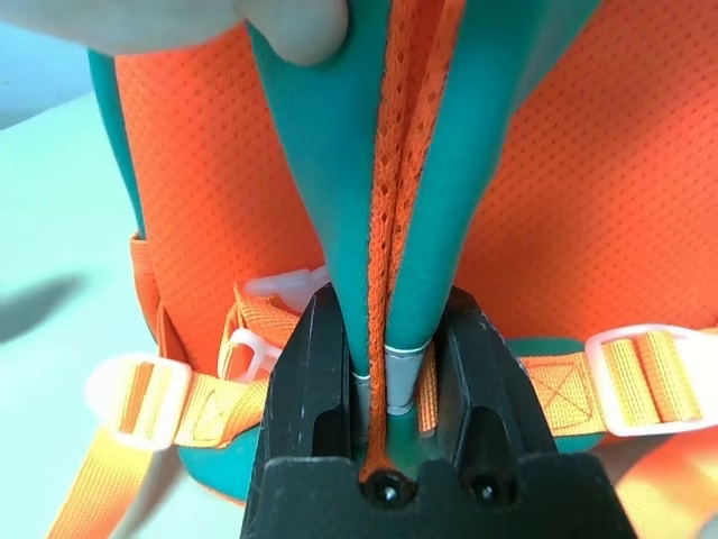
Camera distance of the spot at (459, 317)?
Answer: 0.099 metres
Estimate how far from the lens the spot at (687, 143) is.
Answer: 0.108 metres
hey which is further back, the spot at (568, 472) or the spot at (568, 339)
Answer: the spot at (568, 339)
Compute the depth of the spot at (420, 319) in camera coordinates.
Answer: 0.089 metres
